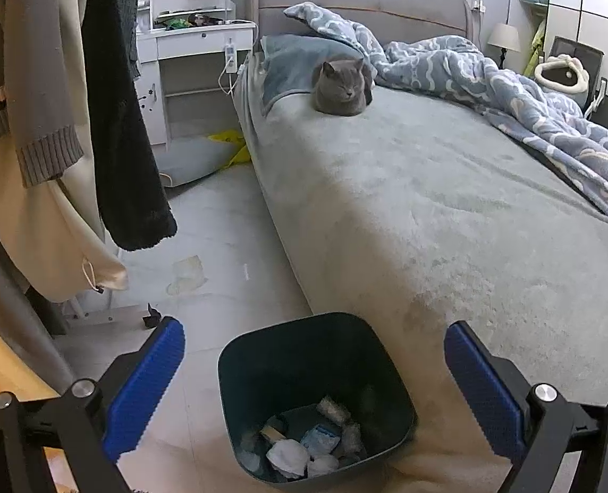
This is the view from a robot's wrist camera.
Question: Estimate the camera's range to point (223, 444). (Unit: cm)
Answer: 55.6 centimeters

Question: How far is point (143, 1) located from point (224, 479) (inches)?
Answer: 79.2 inches

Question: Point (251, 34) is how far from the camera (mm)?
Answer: 1344 millimeters

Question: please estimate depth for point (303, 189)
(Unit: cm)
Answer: 69.2 centimeters

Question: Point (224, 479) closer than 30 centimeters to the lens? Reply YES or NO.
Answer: NO

